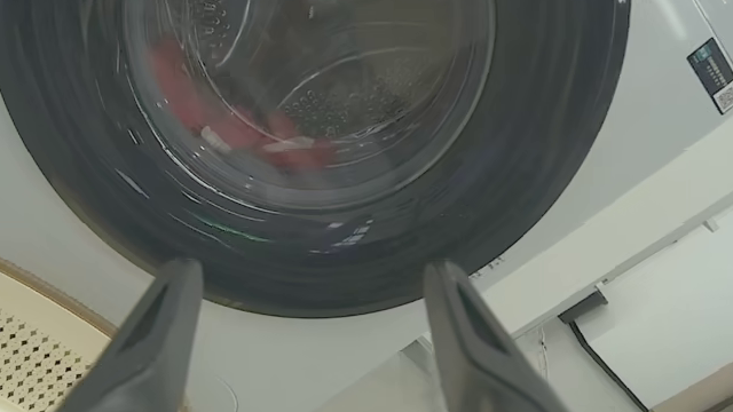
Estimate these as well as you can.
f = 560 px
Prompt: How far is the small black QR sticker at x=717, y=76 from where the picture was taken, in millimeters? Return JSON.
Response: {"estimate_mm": 448}

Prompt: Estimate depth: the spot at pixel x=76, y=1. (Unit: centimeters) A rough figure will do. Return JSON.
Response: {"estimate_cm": 39}

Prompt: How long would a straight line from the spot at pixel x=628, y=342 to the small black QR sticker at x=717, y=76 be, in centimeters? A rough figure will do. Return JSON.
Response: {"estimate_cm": 304}

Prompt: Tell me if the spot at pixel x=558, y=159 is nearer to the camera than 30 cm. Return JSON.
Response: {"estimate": false}

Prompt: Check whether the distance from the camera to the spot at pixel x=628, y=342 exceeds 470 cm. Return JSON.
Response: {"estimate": false}

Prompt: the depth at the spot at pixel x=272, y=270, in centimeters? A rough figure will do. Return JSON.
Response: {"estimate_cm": 47}

